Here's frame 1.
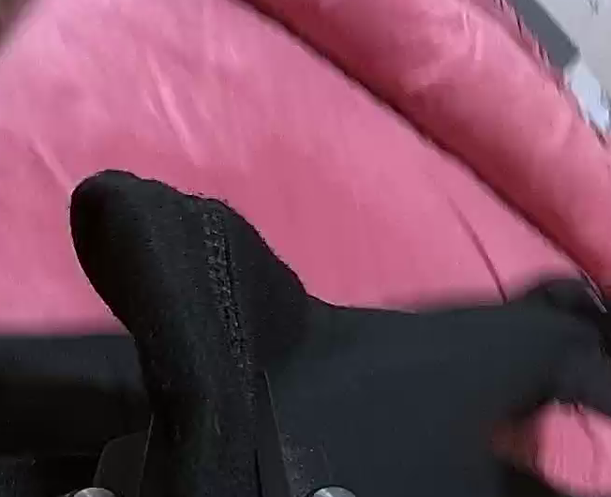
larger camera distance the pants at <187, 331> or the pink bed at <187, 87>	the pink bed
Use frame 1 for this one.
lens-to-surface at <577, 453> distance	494 millimeters
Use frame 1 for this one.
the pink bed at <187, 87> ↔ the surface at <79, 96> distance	113 millimeters
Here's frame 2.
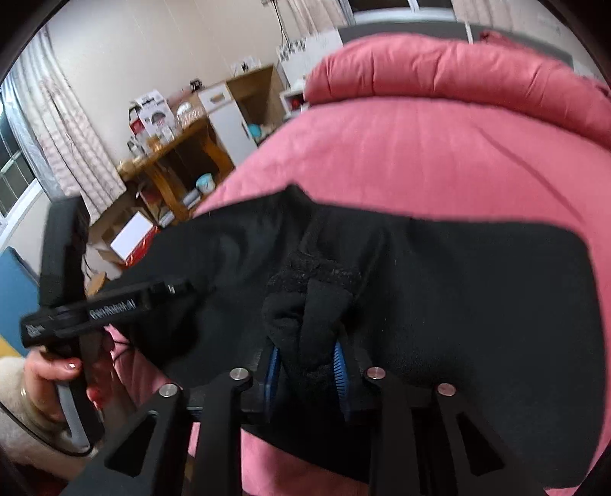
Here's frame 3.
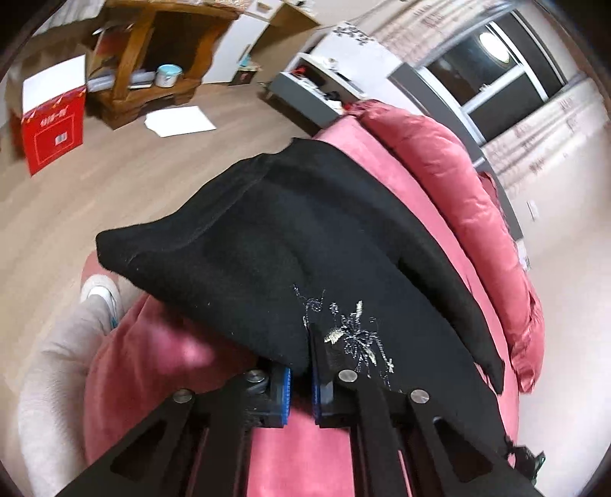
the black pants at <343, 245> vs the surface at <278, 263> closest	the surface at <278, 263>
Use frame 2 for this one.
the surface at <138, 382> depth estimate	196 millimeters
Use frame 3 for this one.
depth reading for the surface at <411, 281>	266 millimeters
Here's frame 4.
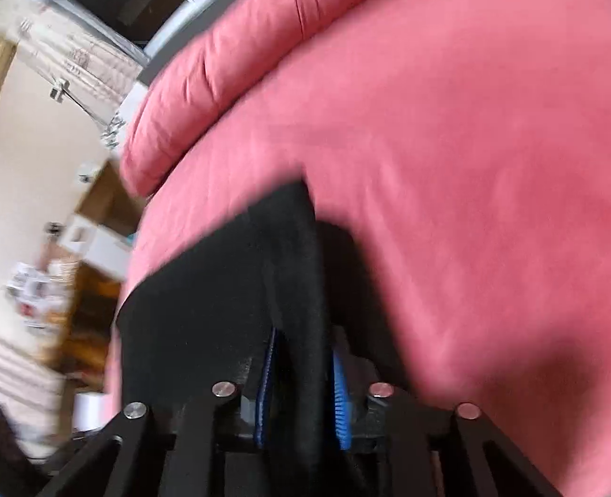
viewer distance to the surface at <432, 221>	164 millimeters
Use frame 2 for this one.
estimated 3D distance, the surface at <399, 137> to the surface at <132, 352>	500 millimeters
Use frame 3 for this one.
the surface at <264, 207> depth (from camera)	186 millimeters
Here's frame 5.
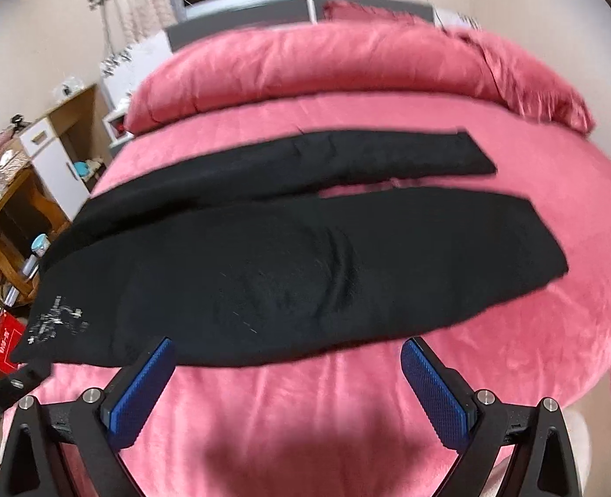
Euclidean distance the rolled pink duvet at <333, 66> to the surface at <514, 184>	484 millimeters
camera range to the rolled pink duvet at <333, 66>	551 millimeters
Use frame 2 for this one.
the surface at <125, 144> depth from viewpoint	1034 millimeters
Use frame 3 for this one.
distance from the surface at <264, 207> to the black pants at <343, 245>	79 millimeters
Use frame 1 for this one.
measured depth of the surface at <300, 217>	412 millimeters
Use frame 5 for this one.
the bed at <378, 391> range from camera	184 millimeters
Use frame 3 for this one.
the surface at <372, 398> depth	63 millimeters
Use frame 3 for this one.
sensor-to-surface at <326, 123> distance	1261 millimeters
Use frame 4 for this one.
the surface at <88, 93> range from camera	1382 millimeters
